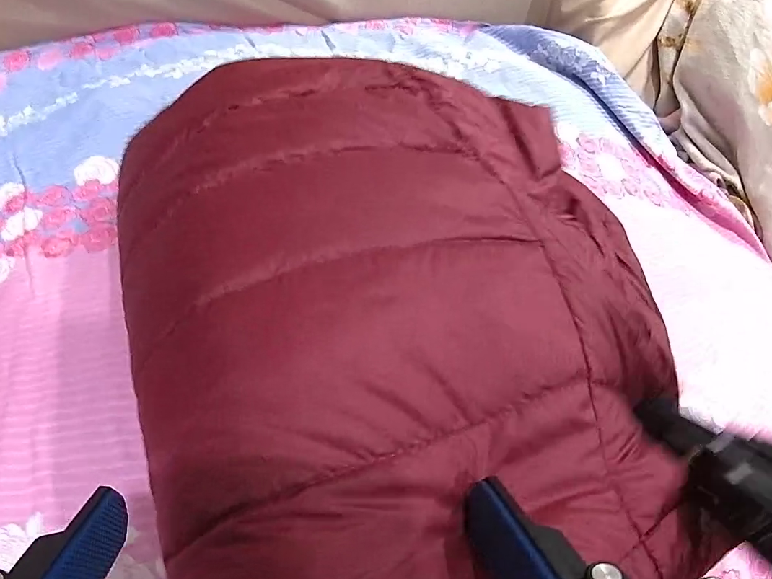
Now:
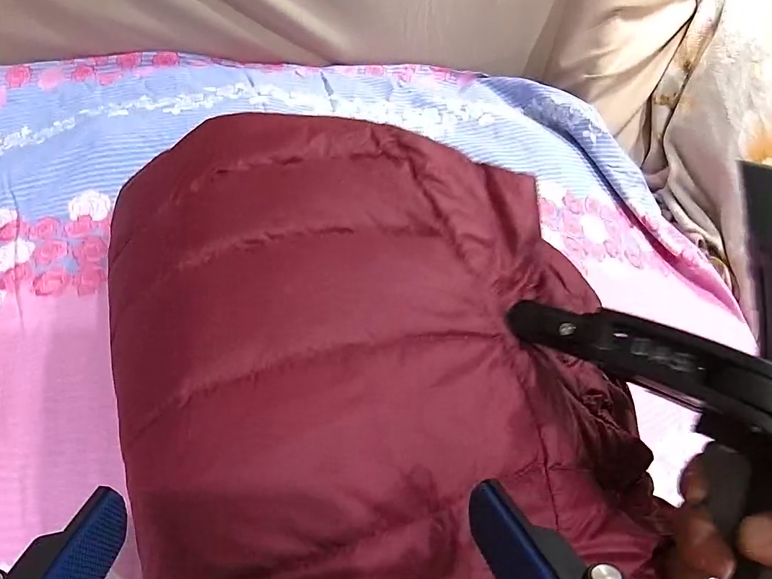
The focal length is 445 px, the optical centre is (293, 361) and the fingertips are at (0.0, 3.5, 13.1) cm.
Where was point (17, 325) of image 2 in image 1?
[27, 287]
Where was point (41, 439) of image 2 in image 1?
[52, 393]
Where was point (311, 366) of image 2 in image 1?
[338, 268]
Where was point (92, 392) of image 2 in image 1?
[104, 342]
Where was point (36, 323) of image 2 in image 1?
[46, 282]
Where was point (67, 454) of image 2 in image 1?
[78, 405]
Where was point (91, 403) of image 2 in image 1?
[103, 352]
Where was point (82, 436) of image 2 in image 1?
[93, 386]
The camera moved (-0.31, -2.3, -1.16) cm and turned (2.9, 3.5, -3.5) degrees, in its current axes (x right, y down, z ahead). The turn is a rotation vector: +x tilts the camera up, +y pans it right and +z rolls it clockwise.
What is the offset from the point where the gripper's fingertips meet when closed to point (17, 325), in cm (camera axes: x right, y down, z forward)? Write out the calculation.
In image 1: (27, 287)
Lens distortion: too large to triangulate
Estimated depth ≈ 25.4 cm
Right of the camera ≈ -18.3 cm
Down from the camera ≈ -2.4 cm
Offset = (right, down, depth) - fingertips = (-18.3, -2.4, 25.4) - (0.0, 3.5, 13.1) = (-18.3, -5.9, 12.3) cm
If I closed now, would that point be between the fingertips? no
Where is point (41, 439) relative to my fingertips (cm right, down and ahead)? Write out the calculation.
In image 1: (52, 393)
Lens distortion: too large to triangulate
Estimated depth ≈ 20.6 cm
Right of the camera ≈ -13.4 cm
Down from the camera ≈ 4.2 cm
Offset = (right, down, depth) - fingertips = (-13.4, 4.2, 20.6) - (0.0, 3.5, 13.1) = (-13.4, 0.7, 7.5) cm
If I closed now, would that point be between the fingertips? no
